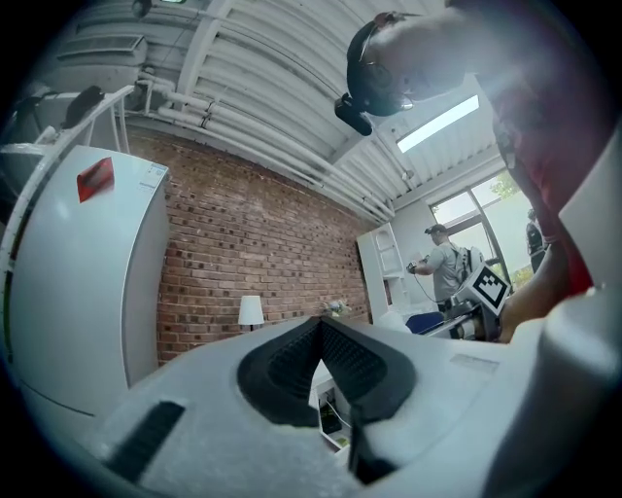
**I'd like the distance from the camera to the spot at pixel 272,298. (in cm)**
112.0 cm.

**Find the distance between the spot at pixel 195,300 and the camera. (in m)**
0.769 m.

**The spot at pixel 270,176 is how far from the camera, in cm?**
155.7 cm.

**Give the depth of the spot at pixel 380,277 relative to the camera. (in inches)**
70.1 in.

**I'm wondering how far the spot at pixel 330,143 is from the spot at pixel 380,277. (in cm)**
188.1 cm.

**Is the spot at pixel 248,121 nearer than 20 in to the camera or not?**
Nope.

